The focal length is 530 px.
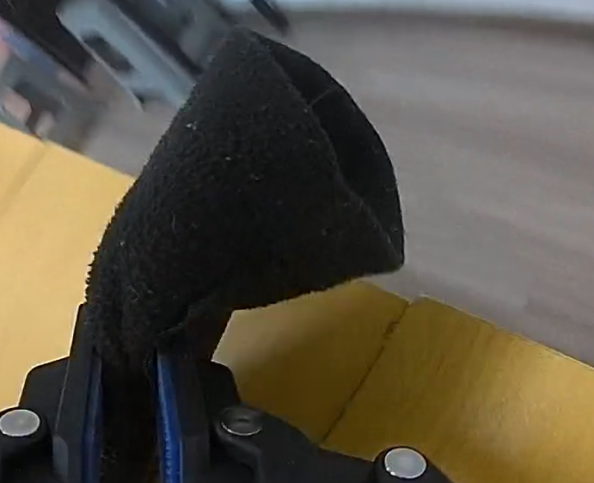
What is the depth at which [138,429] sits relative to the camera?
10.4 centimetres

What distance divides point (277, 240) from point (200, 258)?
1.4 cm

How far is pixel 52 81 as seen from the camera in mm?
1913

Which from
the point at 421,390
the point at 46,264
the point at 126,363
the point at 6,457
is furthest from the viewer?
the point at 46,264

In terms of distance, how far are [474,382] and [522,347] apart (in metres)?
0.026

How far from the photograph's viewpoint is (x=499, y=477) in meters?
0.194

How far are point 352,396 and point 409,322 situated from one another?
1.68 inches

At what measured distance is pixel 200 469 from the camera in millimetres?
72

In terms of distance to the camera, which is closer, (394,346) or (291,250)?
(291,250)

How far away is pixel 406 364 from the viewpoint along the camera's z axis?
0.239 metres

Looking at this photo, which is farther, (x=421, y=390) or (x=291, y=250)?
(x=421, y=390)

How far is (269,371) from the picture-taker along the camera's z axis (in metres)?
0.264

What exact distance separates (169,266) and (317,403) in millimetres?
171

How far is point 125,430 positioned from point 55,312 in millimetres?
311

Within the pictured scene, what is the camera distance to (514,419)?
0.204m

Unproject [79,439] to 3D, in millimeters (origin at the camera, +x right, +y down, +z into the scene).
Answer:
(-31, 31, 72)

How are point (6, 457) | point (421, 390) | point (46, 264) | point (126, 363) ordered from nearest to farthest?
1. point (6, 457)
2. point (126, 363)
3. point (421, 390)
4. point (46, 264)

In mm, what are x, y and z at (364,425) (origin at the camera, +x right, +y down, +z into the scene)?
(35, 83, 233)

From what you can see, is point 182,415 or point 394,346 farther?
point 394,346

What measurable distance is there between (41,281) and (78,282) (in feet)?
0.172

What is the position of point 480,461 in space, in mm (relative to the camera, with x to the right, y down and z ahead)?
(83, 91, 202)

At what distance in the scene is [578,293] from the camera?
82.6 cm

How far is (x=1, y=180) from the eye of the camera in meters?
0.564
